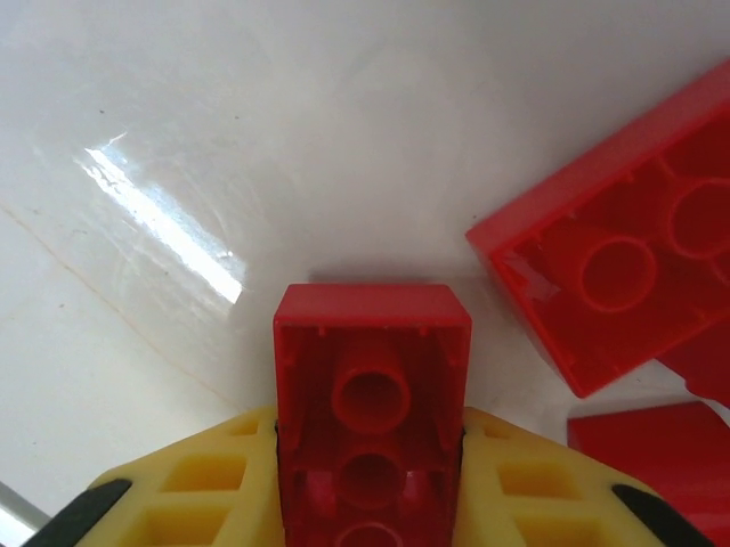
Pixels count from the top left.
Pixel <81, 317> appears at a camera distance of 9.5cm.
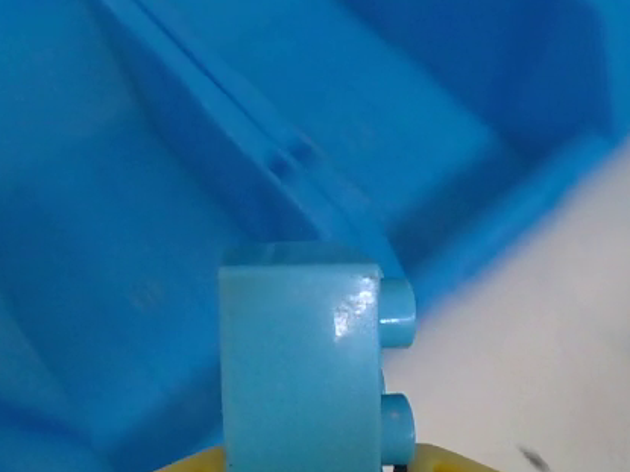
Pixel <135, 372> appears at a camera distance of 29.9cm.
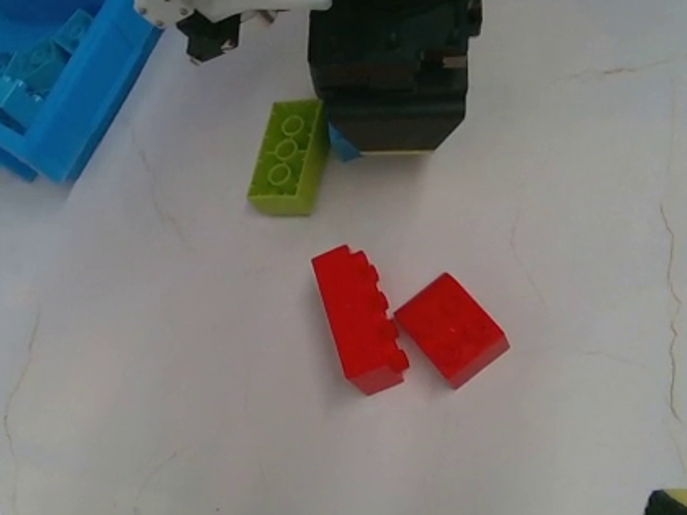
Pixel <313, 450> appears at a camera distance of 29.9cm.
